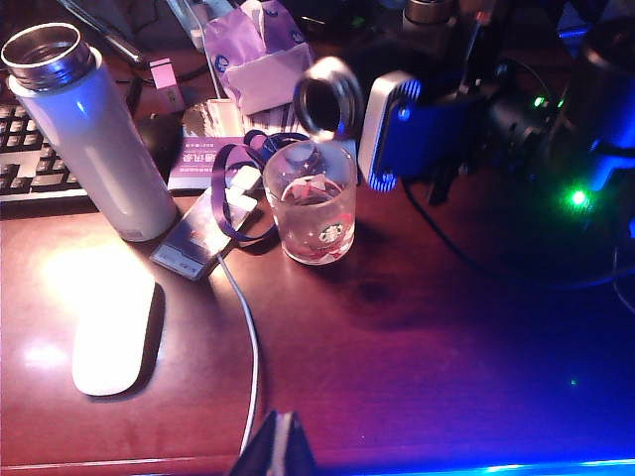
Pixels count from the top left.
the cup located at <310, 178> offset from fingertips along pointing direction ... 30 cm
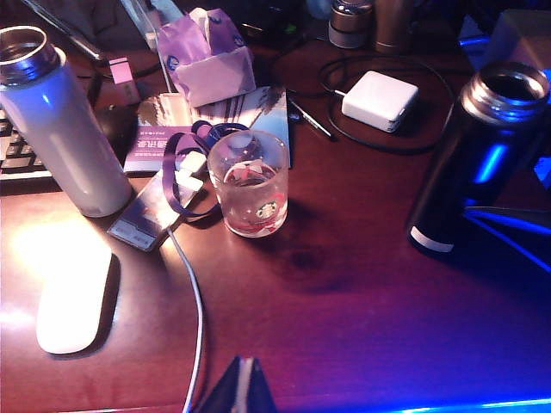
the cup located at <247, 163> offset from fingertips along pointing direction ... 29 cm
